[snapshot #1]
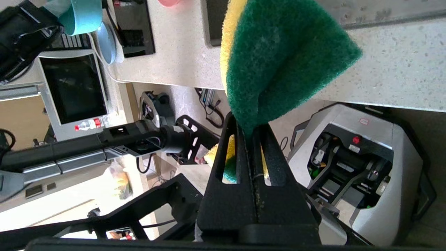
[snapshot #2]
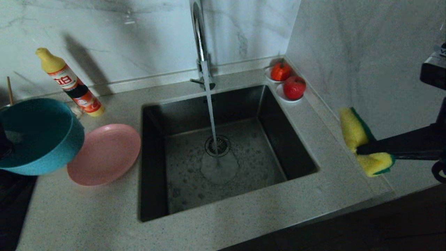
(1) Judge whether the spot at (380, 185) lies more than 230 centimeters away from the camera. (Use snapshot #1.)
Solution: Nope
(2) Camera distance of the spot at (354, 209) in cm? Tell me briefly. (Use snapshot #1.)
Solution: It's about 107.7 centimeters away.
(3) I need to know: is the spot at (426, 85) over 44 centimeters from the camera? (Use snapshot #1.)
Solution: Nope
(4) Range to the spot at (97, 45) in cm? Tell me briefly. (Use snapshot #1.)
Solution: Around 119.2 centimeters.
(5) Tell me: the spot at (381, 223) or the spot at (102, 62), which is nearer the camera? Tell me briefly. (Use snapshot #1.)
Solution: The spot at (381, 223), by the look of it.
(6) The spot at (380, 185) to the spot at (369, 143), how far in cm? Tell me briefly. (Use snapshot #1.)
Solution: Close to 24.9 centimeters.
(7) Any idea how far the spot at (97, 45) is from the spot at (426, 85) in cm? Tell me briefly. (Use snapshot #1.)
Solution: It comes to 136.7 centimeters.
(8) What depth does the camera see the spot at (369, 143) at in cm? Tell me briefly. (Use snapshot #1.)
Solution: Maybe 88.7 centimeters.
